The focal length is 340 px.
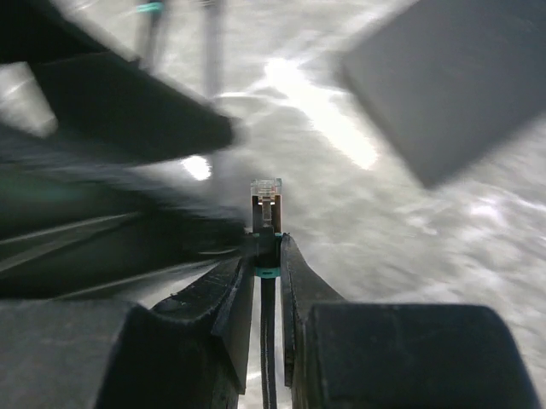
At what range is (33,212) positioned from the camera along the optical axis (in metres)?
0.076

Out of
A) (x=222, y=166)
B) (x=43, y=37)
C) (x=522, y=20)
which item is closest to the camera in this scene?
(x=43, y=37)

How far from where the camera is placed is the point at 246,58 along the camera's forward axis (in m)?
0.248

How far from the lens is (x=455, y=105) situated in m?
0.192

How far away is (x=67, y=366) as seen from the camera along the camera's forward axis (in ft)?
0.100

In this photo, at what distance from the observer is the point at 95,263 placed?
88 mm

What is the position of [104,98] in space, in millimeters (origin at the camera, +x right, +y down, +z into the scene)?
(-72, -43, 137)

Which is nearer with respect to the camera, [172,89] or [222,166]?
[172,89]

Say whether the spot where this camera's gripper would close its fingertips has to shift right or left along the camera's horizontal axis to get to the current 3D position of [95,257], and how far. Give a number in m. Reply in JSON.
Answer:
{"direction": "left", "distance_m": 0.043}

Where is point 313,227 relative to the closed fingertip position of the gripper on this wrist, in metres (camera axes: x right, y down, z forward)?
(0.029, -0.001, 0.085)

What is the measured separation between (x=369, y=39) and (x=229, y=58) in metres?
0.105

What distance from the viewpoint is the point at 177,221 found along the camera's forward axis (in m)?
0.088

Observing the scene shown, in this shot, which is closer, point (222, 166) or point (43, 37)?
point (43, 37)

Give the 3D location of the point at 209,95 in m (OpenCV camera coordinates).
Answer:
(-0.053, -0.081, 0.254)

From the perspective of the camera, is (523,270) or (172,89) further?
(523,270)

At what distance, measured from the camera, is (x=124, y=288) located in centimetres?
9.4

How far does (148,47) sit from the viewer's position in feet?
0.877

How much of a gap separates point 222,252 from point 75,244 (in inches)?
1.57

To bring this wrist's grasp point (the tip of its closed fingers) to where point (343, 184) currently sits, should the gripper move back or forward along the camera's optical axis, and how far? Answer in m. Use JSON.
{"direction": "forward", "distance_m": 0.081}

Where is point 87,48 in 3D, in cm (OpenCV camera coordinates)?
(-7.3, -5.9, 12.7)

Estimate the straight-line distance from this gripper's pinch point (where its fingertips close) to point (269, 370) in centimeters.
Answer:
5.7

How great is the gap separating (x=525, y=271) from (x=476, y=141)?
8.8cm

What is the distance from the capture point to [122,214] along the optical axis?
8.3 centimetres

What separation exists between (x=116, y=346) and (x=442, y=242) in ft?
0.720

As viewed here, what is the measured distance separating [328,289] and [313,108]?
17.3 centimetres

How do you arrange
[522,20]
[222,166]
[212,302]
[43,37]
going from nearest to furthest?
[212,302], [43,37], [522,20], [222,166]

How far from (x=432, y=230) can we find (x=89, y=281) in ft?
0.646
